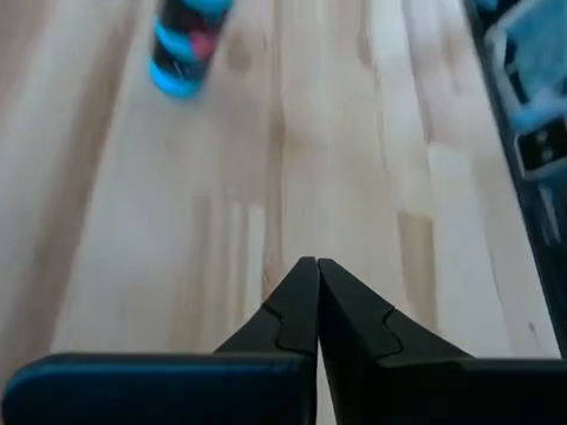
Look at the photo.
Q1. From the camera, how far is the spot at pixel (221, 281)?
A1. 191 mm

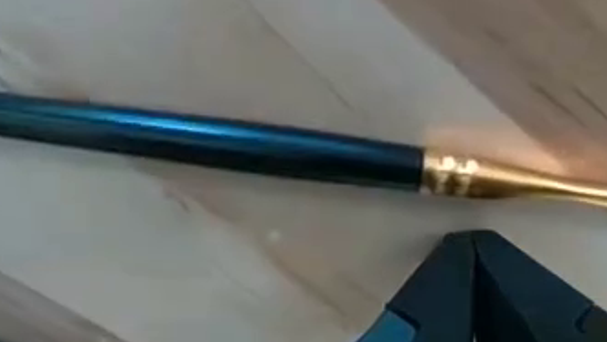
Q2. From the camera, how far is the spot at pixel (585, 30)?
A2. 88 mm

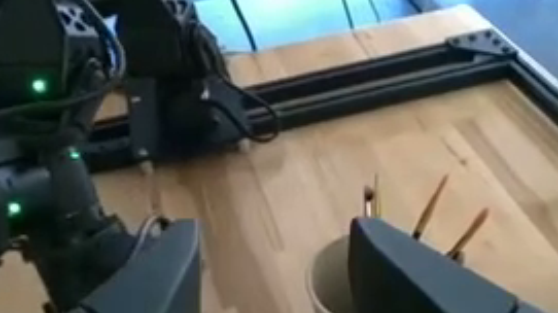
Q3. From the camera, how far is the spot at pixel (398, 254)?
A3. 90 mm

